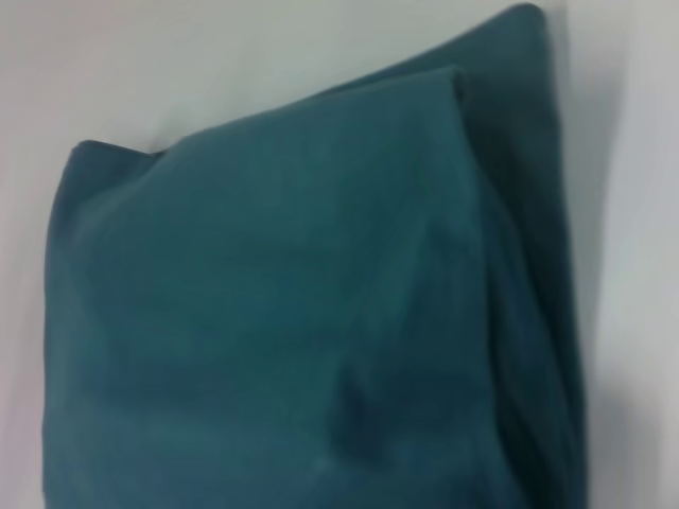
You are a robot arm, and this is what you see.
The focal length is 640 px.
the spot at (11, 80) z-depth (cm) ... 54.1
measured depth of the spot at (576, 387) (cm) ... 22.0
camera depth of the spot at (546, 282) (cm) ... 23.2
